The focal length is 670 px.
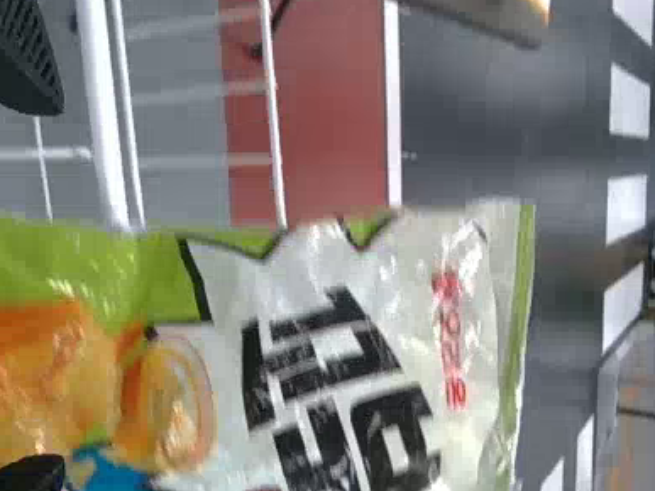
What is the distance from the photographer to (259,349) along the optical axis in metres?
0.207

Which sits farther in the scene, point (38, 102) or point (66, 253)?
point (66, 253)

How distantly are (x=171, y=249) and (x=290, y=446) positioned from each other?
81 millimetres

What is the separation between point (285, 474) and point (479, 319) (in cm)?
7.8

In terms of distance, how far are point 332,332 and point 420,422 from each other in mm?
39

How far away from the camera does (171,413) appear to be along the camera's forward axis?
203mm

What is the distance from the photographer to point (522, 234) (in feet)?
0.732

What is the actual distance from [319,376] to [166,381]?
0.159 ft

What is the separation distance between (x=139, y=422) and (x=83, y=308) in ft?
0.149

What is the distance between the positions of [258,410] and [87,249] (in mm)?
88

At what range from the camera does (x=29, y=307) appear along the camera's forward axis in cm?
21.8

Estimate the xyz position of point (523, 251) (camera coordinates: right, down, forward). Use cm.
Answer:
(6.6, 0.2, 22.3)

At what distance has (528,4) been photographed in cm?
122.8

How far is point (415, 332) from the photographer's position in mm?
208

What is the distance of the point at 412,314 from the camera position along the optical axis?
0.687 ft

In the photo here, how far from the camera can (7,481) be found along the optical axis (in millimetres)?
144

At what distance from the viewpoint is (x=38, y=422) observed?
0.662ft

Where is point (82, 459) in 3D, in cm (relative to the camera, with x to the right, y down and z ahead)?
(-7.4, 6.5, 19.8)

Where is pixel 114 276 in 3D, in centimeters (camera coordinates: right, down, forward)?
(-7.4, 1.1, 23.2)
